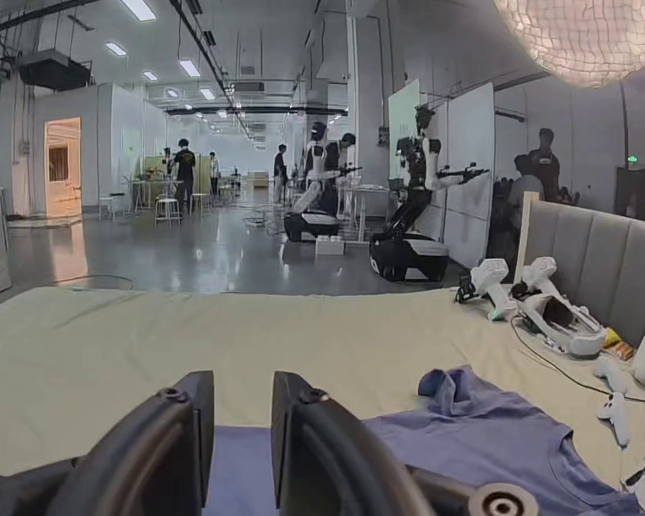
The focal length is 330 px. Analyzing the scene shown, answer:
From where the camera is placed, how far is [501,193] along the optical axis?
3286 millimetres

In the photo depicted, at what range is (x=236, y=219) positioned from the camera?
18.278 ft

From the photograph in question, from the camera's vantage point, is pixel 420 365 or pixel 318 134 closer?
pixel 420 365

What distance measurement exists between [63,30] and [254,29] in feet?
14.20

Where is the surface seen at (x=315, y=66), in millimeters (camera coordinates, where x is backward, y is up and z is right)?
(-6710, 4398, 10)

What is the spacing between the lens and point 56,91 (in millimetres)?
4886

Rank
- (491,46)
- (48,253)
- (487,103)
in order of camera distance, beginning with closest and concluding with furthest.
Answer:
(487,103) → (48,253) → (491,46)

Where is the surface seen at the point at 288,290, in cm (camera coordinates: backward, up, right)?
(-257.0, -25.8, -26.9)

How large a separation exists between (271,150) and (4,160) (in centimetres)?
604.1

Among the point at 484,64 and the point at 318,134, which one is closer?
the point at 318,134

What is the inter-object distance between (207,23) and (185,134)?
2.77 m

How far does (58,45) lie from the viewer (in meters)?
4.13

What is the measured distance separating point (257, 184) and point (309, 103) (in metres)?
2.33

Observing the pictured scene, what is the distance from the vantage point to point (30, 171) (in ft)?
16.37

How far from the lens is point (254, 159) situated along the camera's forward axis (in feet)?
22.48

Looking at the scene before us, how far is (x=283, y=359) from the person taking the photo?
694 mm

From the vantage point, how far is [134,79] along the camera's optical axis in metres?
5.97

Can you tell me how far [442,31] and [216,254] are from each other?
6.84 meters

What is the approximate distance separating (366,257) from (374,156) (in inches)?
115.65

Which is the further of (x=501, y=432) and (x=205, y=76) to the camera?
(x=205, y=76)

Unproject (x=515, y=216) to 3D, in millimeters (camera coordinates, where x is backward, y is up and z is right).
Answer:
(-3213, 411, 2136)

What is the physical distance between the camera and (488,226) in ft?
9.02

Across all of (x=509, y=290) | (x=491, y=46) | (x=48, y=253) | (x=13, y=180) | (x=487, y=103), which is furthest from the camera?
(x=491, y=46)
